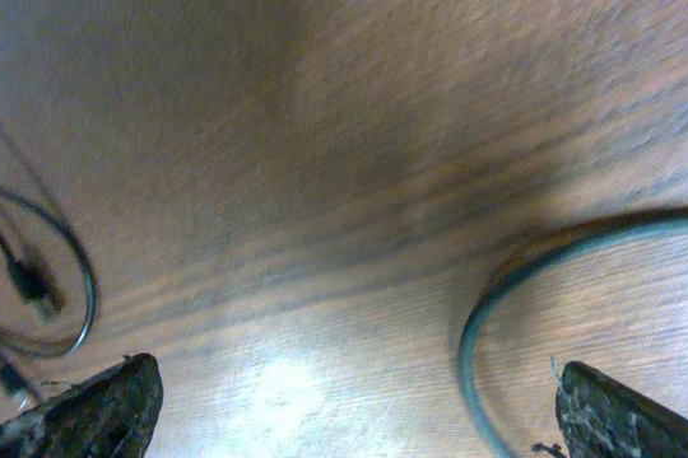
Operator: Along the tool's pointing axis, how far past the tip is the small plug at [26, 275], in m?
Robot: That'd be 0.108 meters.
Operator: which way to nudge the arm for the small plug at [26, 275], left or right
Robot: Left, judging by the image.
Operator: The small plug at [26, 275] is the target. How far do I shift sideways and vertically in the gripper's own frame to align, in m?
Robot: It's 0.174 meters to the left and 0.038 meters down.
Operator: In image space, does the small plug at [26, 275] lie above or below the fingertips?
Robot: In the frame, the small plug at [26, 275] is above the fingertips.
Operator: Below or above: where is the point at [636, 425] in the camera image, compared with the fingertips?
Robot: In the camera image, the point at [636, 425] is below the fingertips.
